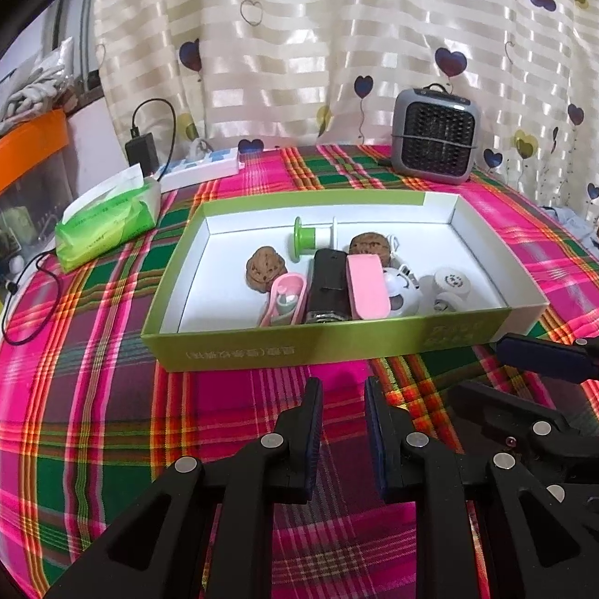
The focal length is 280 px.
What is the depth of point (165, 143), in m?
0.352
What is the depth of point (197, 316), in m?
0.171
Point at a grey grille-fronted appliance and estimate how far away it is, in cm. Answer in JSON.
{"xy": [437, 134], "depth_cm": 30.0}
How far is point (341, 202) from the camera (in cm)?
23.3
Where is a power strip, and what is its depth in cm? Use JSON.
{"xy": [200, 167], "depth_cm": 32.3}
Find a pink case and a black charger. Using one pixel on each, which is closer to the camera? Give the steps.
Pink case: pixel (368, 286), depth ≈ 14.4 cm
Black charger: pixel (142, 147), depth ≈ 28.0 cm
Depths: 14.4 < 28.0
Closer: pink case
